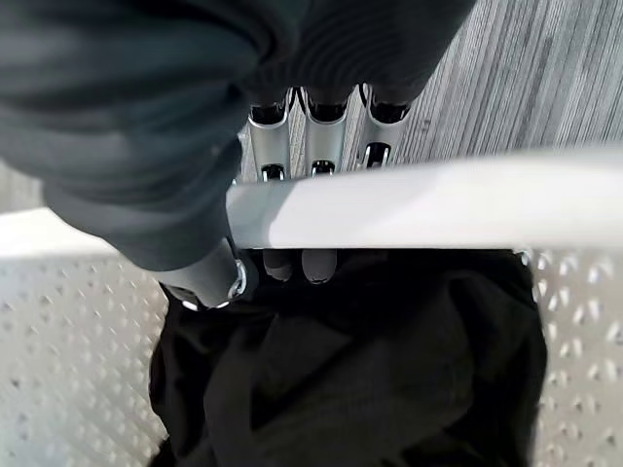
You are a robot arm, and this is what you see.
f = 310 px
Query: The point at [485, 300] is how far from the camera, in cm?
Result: 13.8 centimetres.
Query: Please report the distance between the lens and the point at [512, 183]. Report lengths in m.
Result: 0.066 metres.
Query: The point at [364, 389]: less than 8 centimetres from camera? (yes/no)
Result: No.
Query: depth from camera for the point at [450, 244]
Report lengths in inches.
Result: 3.0 inches.
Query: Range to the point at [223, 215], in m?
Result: 0.068 metres.
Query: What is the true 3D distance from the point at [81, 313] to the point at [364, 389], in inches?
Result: 5.9 inches.
